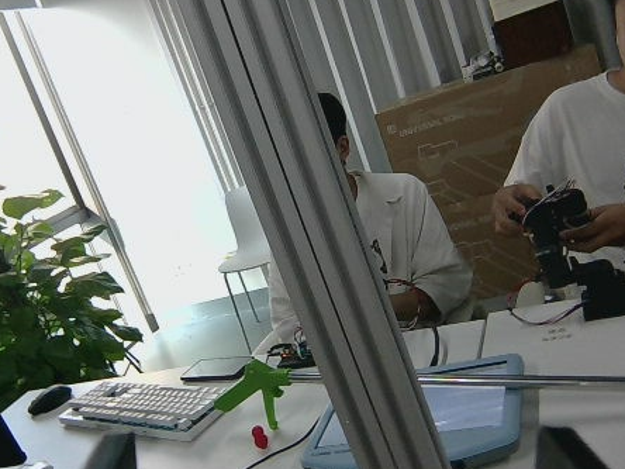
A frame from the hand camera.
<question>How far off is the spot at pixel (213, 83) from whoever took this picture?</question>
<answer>423 millimetres</answer>
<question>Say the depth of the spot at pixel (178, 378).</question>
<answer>1357 millimetres</answer>
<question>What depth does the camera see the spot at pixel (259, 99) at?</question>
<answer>417 millimetres</answer>
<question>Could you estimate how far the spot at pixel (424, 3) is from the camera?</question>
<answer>3102 millimetres</answer>
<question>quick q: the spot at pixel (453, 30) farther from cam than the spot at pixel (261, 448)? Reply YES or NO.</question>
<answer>YES</answer>
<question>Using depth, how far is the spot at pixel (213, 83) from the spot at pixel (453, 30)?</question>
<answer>2869 millimetres</answer>
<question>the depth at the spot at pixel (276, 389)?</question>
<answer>1049 millimetres</answer>
